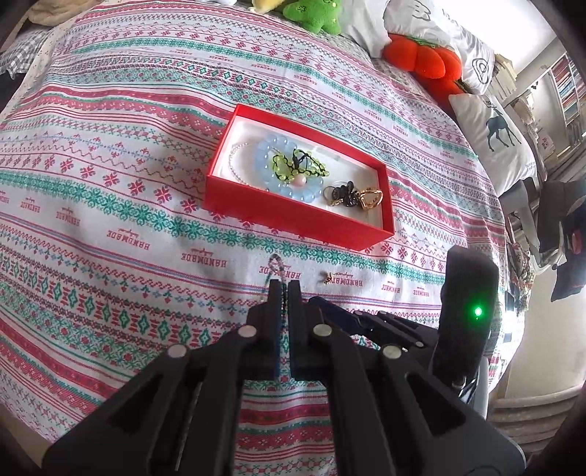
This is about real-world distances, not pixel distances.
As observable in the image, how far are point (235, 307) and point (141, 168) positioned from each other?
0.510 feet

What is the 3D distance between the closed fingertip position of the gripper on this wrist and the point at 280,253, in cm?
7.9

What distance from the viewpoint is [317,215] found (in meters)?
0.188

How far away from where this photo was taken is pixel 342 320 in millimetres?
176

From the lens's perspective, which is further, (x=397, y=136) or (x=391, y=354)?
(x=397, y=136)

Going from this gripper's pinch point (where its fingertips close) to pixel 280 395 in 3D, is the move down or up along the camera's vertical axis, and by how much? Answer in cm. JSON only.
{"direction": "down", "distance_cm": 10.5}

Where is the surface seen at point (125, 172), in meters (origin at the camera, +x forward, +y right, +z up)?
(0.170, -0.150, 0.055)

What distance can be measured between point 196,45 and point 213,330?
0.411 metres

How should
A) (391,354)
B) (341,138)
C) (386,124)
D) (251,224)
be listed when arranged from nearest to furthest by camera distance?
(391,354) → (251,224) → (341,138) → (386,124)

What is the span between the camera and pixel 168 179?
18.7 centimetres

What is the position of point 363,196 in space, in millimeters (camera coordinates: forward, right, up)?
(223, 84, 36)

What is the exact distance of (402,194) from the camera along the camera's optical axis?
30.6 centimetres

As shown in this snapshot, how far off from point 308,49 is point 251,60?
0.118 m

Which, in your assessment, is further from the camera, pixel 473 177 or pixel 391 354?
pixel 473 177

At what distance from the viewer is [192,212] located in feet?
0.644

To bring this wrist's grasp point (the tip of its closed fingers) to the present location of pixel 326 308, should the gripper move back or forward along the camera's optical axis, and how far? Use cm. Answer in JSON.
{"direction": "forward", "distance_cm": 5.8}

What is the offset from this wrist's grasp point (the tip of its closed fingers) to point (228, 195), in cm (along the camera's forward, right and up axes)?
(4.6, -4.3, 6.3)

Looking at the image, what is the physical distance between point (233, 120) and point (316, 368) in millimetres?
205

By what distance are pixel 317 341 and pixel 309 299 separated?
0.140 m

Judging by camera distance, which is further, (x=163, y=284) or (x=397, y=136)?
(x=397, y=136)

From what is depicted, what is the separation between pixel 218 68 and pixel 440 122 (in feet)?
1.571

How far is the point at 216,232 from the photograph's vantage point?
0.197 meters

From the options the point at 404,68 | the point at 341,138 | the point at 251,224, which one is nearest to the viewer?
the point at 251,224

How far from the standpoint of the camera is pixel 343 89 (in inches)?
13.41

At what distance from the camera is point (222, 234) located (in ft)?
0.649

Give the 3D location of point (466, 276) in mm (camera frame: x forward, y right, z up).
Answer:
(74, 80, -20)

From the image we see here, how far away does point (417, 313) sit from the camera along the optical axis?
0.842 feet
